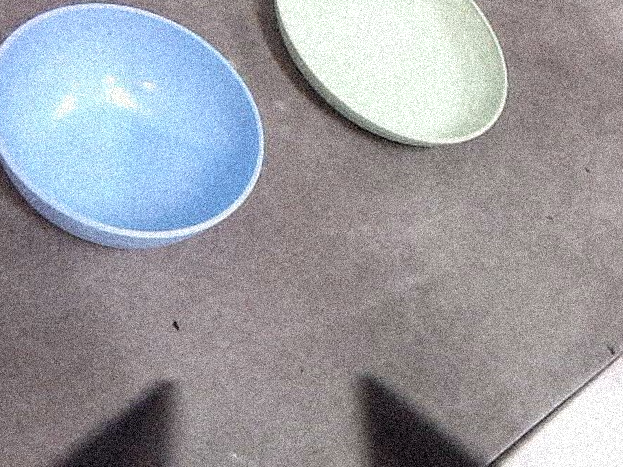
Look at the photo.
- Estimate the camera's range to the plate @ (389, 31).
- Measured from the camera, the plate @ (389, 31) is 0.513 m away.
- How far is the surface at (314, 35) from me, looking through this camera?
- Along the camera's viewing axis, the surface at (314, 35) is 0.471 m out.
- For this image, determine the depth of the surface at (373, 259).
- The camera sees the surface at (373, 259) at a depth of 0.409 m.
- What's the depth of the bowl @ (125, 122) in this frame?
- The bowl @ (125, 122) lies at roughly 0.356 m from the camera.
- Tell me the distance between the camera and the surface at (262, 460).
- From where the picture was taken, the surface at (262, 460) is about 0.319 m away.
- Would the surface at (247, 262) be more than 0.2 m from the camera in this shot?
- Yes
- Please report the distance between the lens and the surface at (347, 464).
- Relative to the camera, the surface at (347, 464) sits at a depth of 0.340 m.
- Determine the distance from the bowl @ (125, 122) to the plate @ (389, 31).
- Measured in 3D, the distance from the bowl @ (125, 122) to the plate @ (389, 31) is 0.249 m.
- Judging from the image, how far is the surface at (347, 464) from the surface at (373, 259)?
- From the surface at (347, 464) to the surface at (373, 259) it is 0.129 m.
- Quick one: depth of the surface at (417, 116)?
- Measured from the camera, the surface at (417, 116) is 0.482 m away.
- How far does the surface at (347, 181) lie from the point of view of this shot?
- The distance from the camera to the surface at (347, 181) is 0.429 m.
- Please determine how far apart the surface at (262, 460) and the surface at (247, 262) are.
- As the crow flies, the surface at (262, 460) to the surface at (247, 262) is 0.110 m.
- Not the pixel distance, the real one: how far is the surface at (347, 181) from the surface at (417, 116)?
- The distance separating the surface at (347, 181) and the surface at (417, 116) is roughly 0.092 m.
